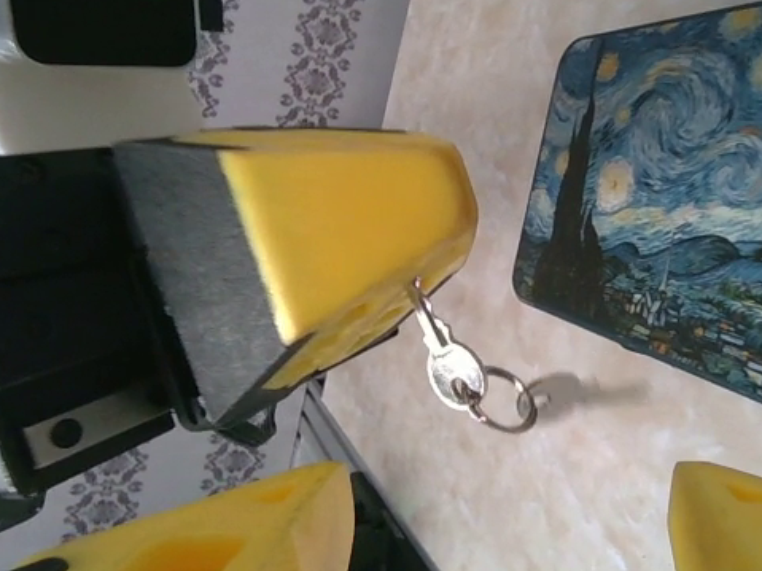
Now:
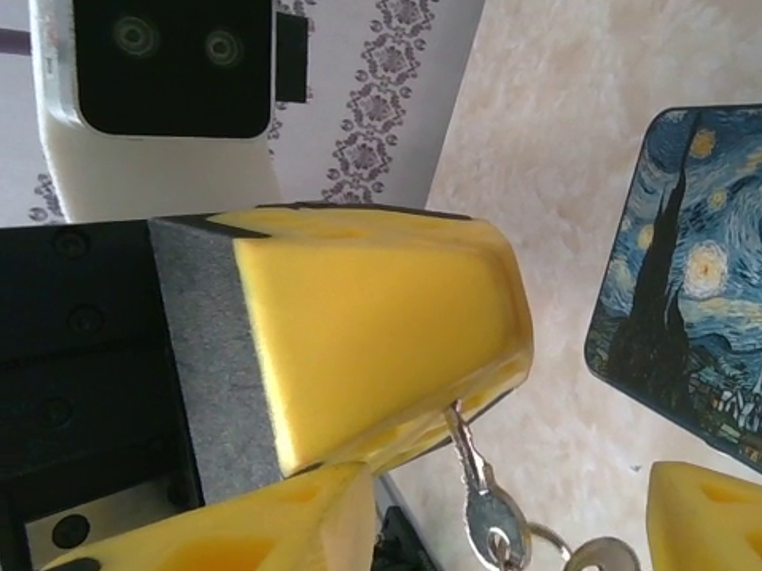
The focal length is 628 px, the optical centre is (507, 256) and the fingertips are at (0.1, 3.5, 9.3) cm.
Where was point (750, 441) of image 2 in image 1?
[658, 336]
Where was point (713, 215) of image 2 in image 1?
[619, 132]
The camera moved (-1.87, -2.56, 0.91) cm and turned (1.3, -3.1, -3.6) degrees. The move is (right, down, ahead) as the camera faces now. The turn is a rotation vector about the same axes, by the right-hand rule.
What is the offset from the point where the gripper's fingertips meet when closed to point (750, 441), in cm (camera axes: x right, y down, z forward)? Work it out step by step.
In image 1: (658, 336)
Lens distortion: small
Corrected for the turn = (658, 336) rotated by (-1.3, 3.1, 3.6) degrees = (689, 362)
Shift in y = 362 - 441 = -79 px
Pixels from centre = 362 - 256 = 106 px
Depth = (focal length · move down - pixels from centre · move ahead) / shift = (628 · (-2.56) - 106 · 0.91) / (-79) = (-1607.68 - 96.46) / (-79) = -1704.14 / (-79) = 21.6 cm
Right of the camera = (x - centre x) · depth / focal length = (750 - 507) · 21.6 / 628 = 8.4 cm
Down from the camera = (y - centre y) · depth / focal length = (441 - 256) · 21.6 / 628 = 6.4 cm
Offset = (right, down, depth) - fingertips = (8.4, 6.4, 21.6) - (0.1, 3.5, 9.3) = (8.3, 2.9, 12.3) cm
Would the fingertips close on that exact spot? no
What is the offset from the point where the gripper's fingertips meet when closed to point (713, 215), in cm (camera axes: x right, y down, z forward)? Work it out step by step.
In image 1: (619, 132)
Lens distortion: small
Corrected for the turn = (619, 132) rotated by (-1.3, 3.1, 3.6) degrees = (661, 154)
Shift in y = 154 - 215 = -61 px
Pixels from centre = 154 - 256 = -102 px
Depth = (focal length · move down - pixels from centre · move ahead) / shift = (628 · (-2.56) - (-102) · 0.91) / (-61) = (-1607.68 - (-92.82)) / (-61) = -1514.86 / (-61) = 24.8 cm
Right of the camera = (x - centre x) · depth / focal length = (713 - 507) · 24.8 / 628 = 8.1 cm
Down from the camera = (y - centre y) · depth / focal length = (215 - 256) · 24.8 / 628 = -1.6 cm
Offset = (right, down, depth) - fingertips = (8.1, -1.6, 24.8) - (0.1, 3.5, 9.3) = (8.0, -5.1, 15.5) cm
Would the fingertips close on that exact spot? no
